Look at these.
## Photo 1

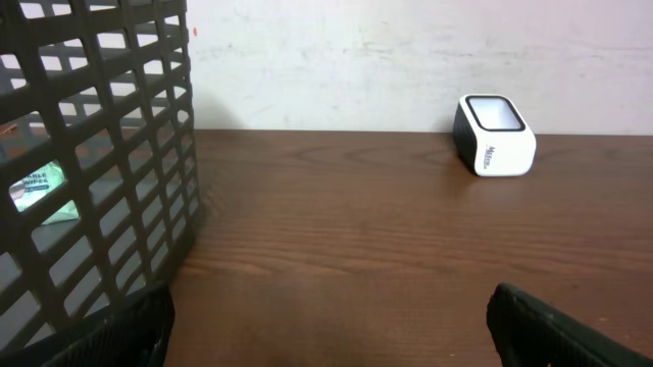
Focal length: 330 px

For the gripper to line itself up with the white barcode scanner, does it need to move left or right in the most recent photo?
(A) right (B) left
A
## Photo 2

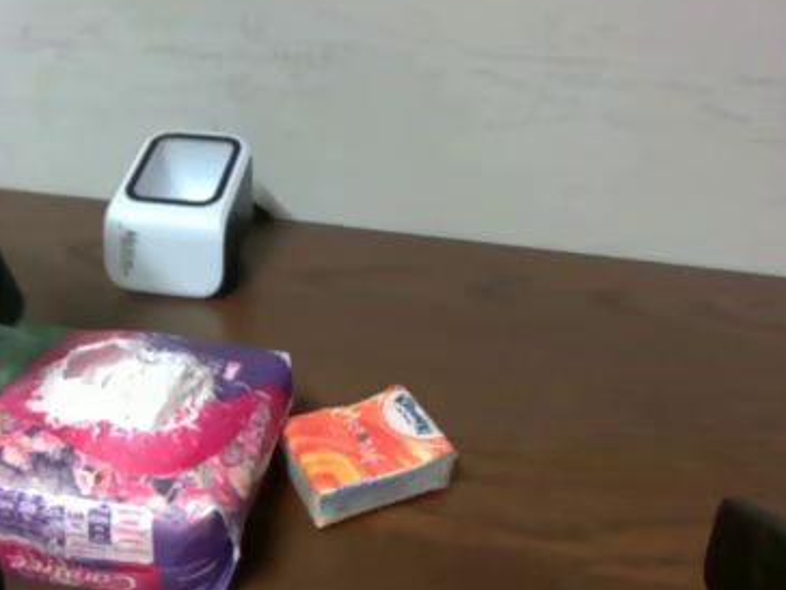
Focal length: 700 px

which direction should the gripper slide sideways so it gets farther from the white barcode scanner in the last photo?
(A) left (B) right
B
